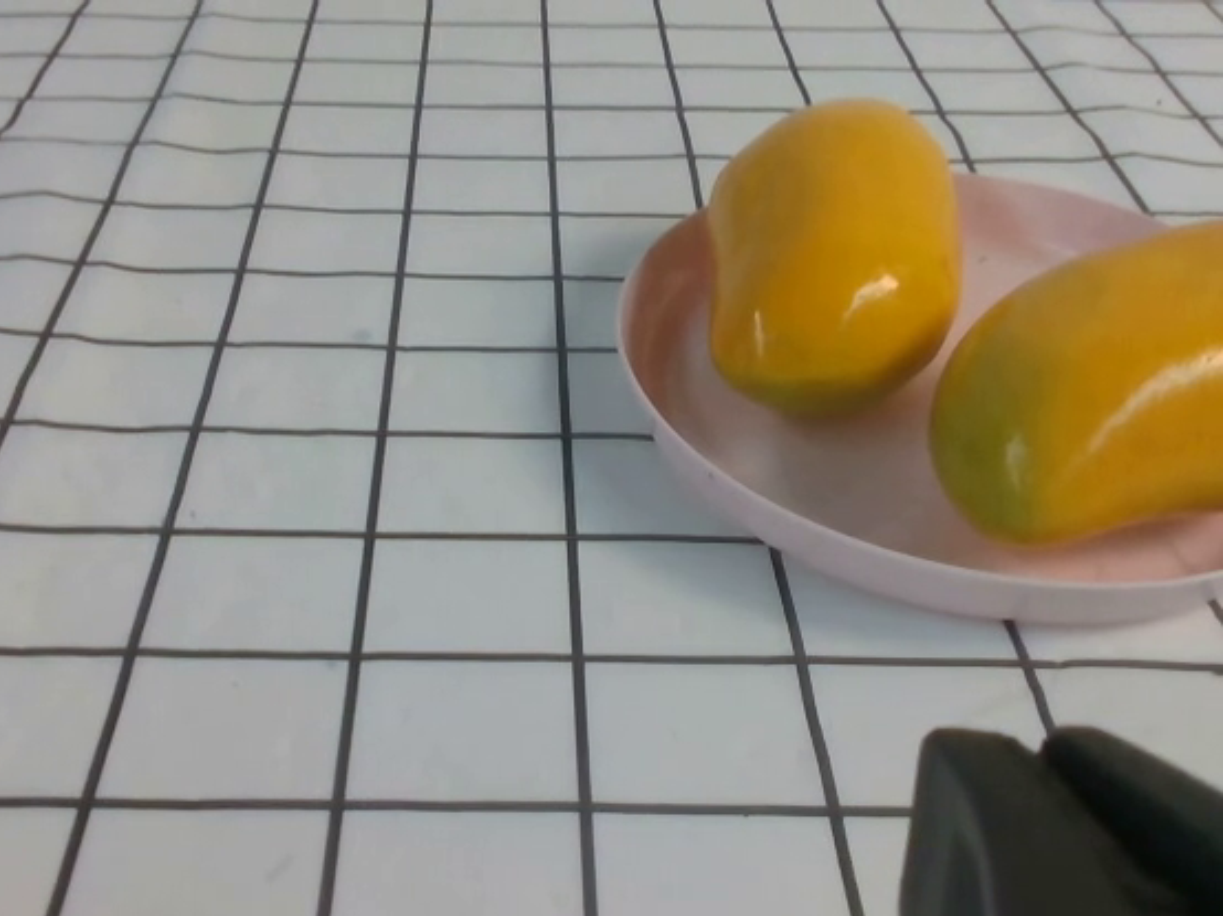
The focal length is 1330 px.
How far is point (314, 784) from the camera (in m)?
0.257
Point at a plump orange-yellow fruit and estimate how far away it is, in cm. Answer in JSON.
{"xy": [833, 215], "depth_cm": 30.9}
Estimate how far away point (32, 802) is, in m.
0.254
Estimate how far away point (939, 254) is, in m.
0.312
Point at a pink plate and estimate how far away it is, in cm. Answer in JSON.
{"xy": [848, 497], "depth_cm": 31.7}
